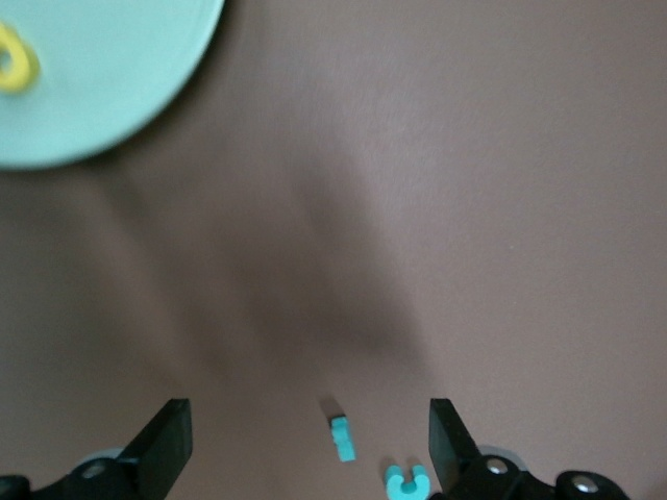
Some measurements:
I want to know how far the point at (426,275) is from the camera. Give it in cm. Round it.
Approximately 21 centimetres.
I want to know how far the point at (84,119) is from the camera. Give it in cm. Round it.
Approximately 18 centimetres.
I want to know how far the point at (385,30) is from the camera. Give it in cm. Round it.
Approximately 19 centimetres.
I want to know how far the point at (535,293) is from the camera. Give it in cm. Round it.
Approximately 21 centimetres.
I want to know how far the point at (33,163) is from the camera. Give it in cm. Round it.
Approximately 17 centimetres.
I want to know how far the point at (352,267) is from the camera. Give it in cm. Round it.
Approximately 21 centimetres.
